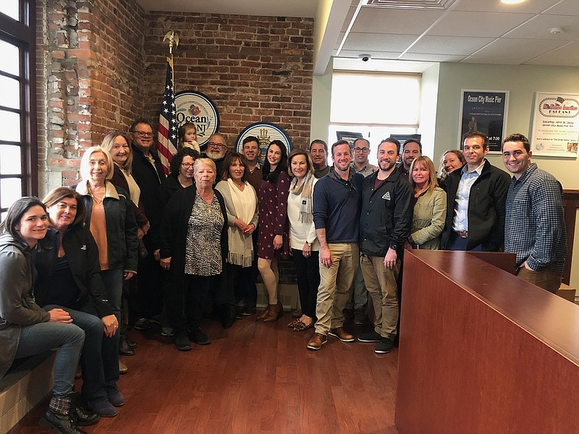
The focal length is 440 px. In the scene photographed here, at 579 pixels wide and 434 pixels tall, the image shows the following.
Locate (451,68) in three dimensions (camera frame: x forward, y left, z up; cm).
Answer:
(497, -185, 169)

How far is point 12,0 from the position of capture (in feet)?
9.87

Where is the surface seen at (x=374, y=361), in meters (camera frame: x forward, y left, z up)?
(3.24, -0.63, -1.07)

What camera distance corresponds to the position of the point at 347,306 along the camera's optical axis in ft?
14.0

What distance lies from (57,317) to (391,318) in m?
2.33

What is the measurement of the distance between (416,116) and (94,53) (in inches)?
168

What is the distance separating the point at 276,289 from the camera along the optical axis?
405cm

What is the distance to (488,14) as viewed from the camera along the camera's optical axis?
338cm

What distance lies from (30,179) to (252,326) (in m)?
2.13

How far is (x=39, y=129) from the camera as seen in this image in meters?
3.32

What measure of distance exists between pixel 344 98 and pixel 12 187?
4.33 m

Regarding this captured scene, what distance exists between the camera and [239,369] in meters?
3.04

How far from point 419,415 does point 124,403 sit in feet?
5.49

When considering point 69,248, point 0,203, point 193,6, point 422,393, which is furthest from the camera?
point 193,6

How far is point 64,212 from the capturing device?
88.4 inches

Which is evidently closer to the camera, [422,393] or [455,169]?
[422,393]

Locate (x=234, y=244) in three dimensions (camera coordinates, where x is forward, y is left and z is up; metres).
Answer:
(3.75, 0.47, -0.24)

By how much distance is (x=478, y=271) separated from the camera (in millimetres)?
1767

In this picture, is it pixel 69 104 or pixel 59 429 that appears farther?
pixel 69 104

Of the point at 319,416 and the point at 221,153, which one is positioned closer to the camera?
the point at 319,416

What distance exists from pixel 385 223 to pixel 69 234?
2.11 meters

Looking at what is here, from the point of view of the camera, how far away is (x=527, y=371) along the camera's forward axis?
110 cm

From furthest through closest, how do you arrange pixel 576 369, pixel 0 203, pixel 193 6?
1. pixel 193 6
2. pixel 0 203
3. pixel 576 369
